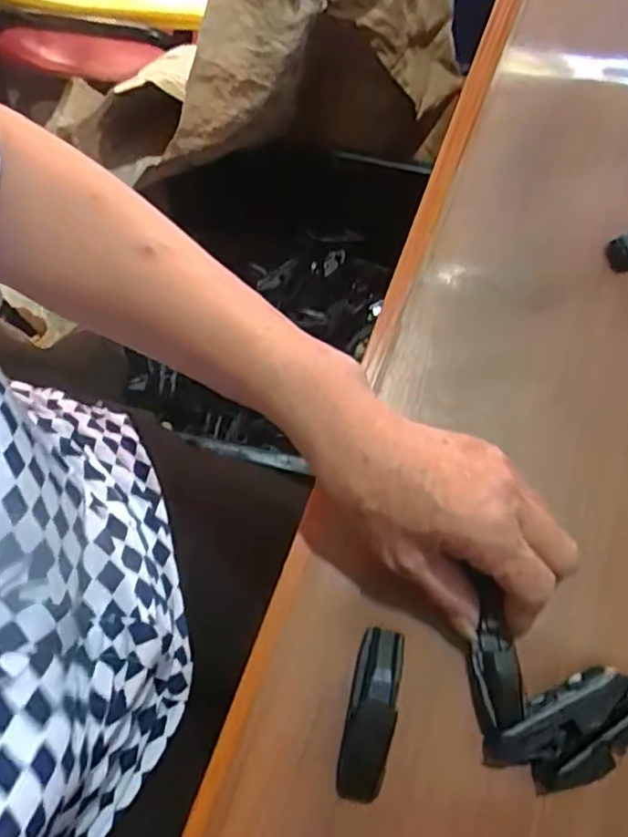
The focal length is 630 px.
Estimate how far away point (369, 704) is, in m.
0.29
